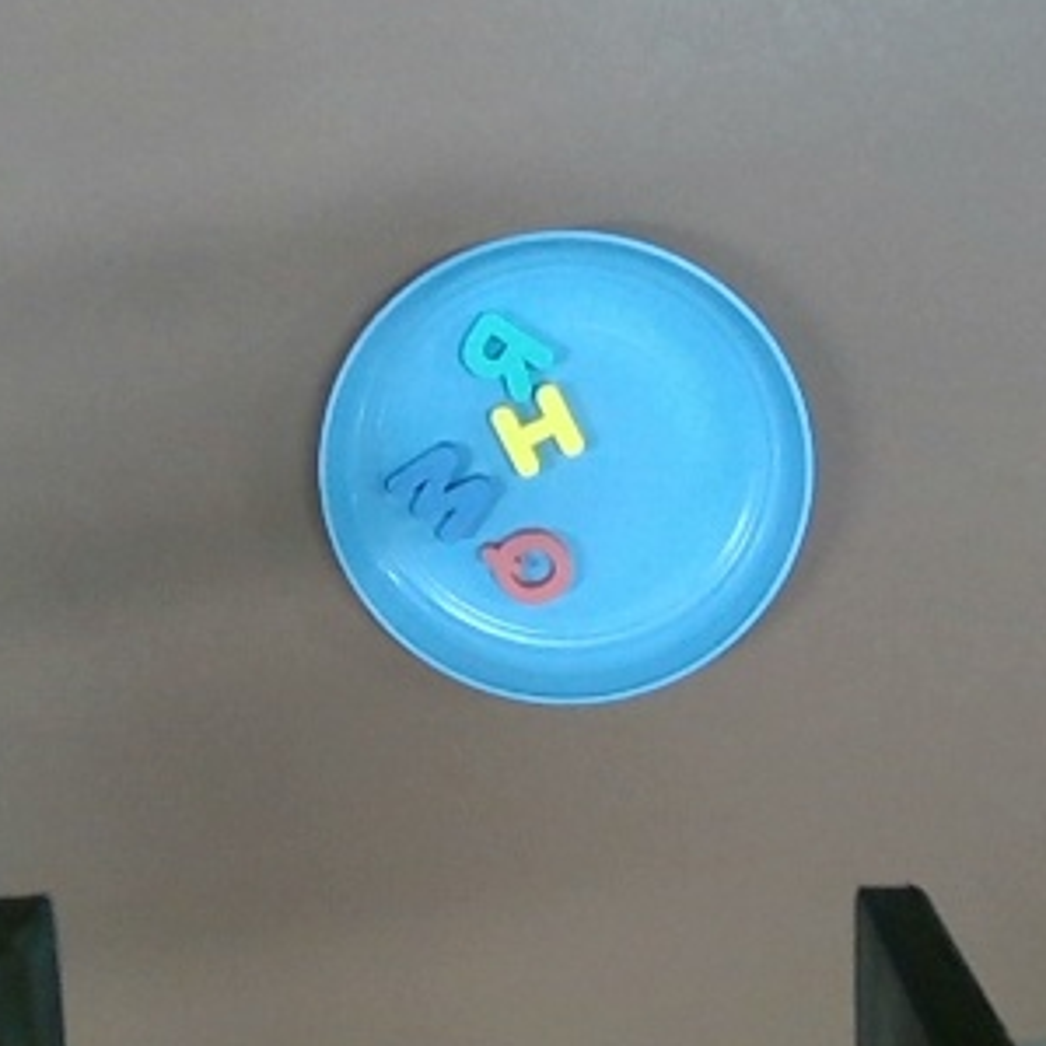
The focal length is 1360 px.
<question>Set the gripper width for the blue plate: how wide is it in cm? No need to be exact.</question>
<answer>20 cm</answer>
